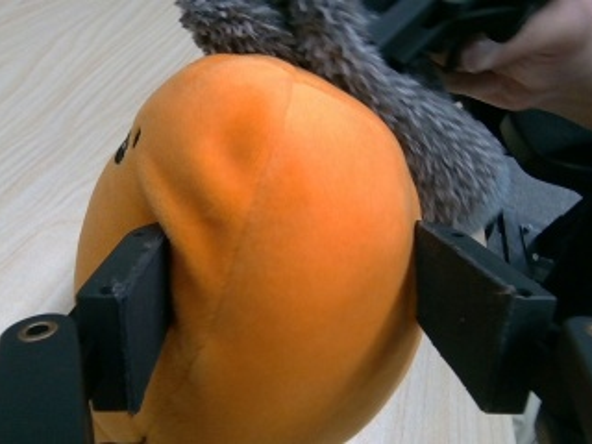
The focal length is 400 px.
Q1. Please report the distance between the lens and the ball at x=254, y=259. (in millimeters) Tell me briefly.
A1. The ball at x=254, y=259 appears at a camera distance of 79 millimeters.

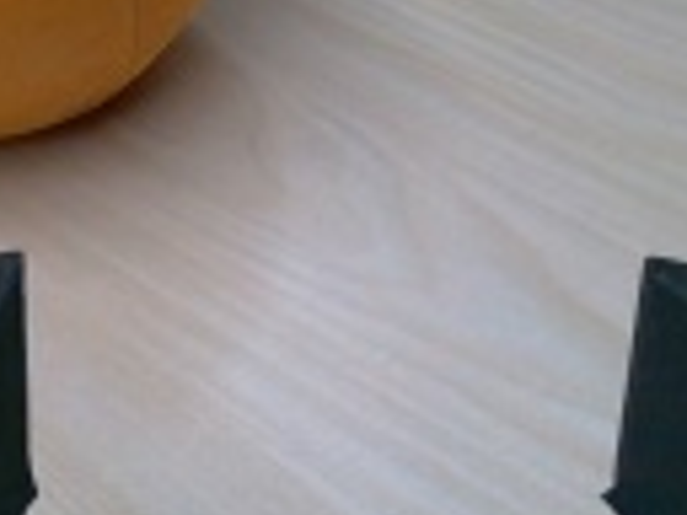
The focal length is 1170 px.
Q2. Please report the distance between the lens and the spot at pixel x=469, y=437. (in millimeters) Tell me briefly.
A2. The spot at pixel x=469, y=437 appears at a camera distance of 198 millimeters.

